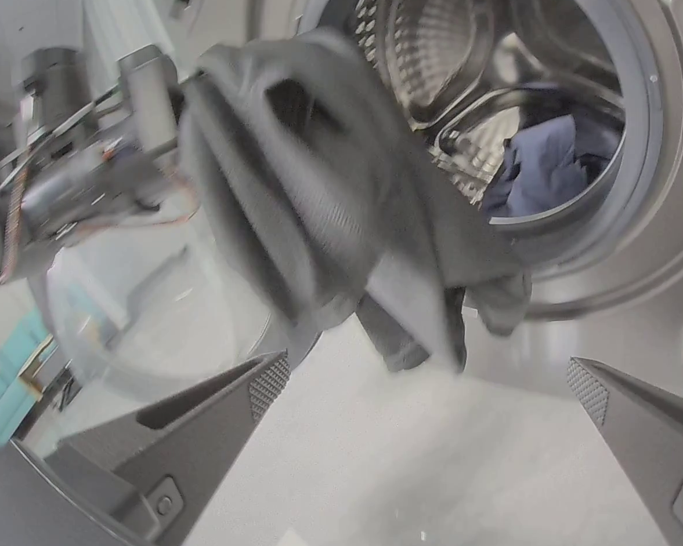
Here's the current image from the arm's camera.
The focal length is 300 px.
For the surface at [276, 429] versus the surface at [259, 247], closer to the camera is the surface at [259, 247].
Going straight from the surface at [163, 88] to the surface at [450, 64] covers 46.3 cm.
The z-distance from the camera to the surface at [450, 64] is 40.0 cm.
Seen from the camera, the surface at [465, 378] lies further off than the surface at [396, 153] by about 42.0 cm.
